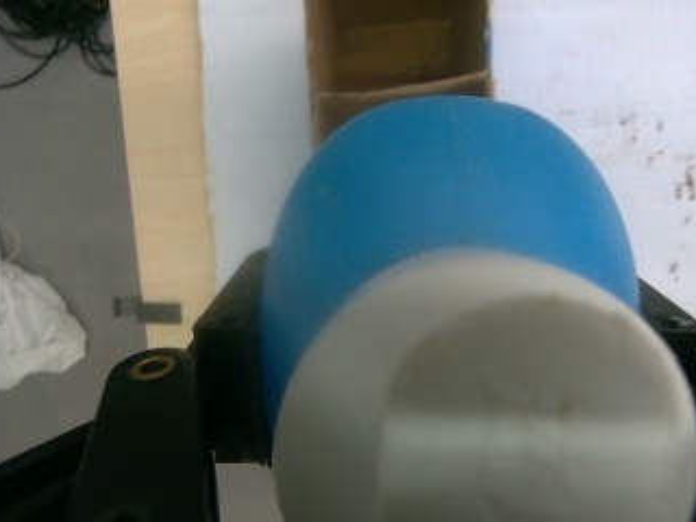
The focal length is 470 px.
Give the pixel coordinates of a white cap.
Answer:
(486, 392)

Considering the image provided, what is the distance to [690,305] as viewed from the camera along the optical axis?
399 mm

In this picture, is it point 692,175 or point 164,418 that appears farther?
point 692,175

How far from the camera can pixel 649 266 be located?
15.76 inches

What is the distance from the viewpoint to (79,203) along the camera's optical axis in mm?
1193

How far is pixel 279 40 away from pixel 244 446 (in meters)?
0.411

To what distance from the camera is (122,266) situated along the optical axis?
47.09 inches

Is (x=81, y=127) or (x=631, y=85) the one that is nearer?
(x=631, y=85)

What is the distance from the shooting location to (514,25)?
39.4 centimetres

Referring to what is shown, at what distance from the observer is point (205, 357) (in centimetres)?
8.9

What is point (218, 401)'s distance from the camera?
91 millimetres

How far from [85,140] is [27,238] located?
28.9 cm

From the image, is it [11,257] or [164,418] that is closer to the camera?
[164,418]

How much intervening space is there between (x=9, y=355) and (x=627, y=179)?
1.399 meters

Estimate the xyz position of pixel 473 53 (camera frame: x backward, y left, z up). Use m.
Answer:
(-0.287, -0.078, 0.129)

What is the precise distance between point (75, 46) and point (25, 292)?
1.979 ft

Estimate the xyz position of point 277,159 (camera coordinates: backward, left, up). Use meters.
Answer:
(-0.439, 0.064, 0.093)

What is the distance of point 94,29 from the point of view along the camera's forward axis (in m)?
1.142
